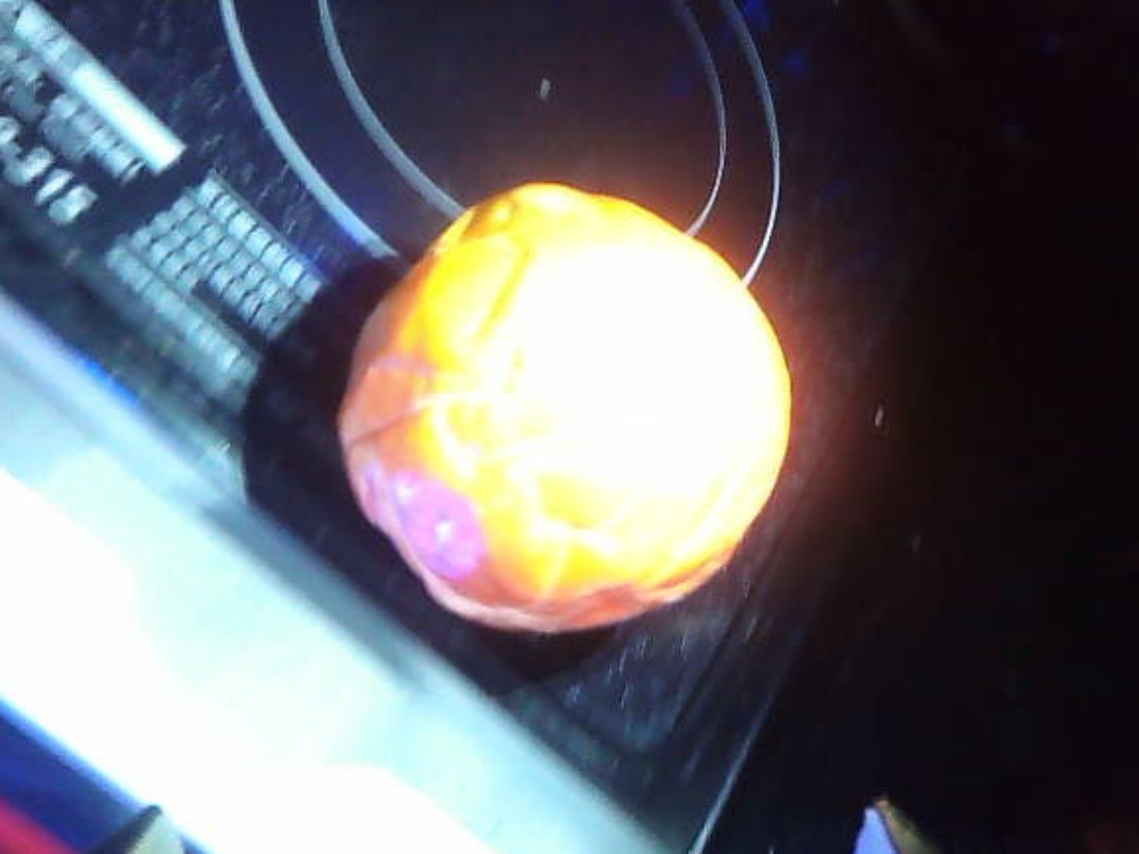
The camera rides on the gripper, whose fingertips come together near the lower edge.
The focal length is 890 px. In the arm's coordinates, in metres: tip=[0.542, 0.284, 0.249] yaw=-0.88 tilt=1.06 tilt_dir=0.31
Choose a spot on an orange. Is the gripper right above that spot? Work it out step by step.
Orange: pixel (563, 404)
Spot straight below the gripper: (306, 819)
Offset right in the picture: about 0.008 m
Offset up in the picture: about 0.055 m
Picture right, in the arm's axes = (cos(yaw), sin(yaw)) = (cos(-0.88), sin(-0.88)) = (0.637, -0.771)
Picture up, in the arm's axes = (-sin(yaw), cos(yaw)) = (0.771, 0.637)
Move = offset right * picture right + offset up * picture up = 0.008 * (0.637, -0.771) + 0.055 * (0.771, 0.637) = (0.048, 0.029) m
Target = tip + move = (0.542, 0.284) + (0.048, 0.029) = (0.590, 0.313) m
Length of the move = sqrt(0.048^2 + 0.029^2) = 0.056 m
Lined up (within 0.02 m)? 0.056 >= 0.02, so no
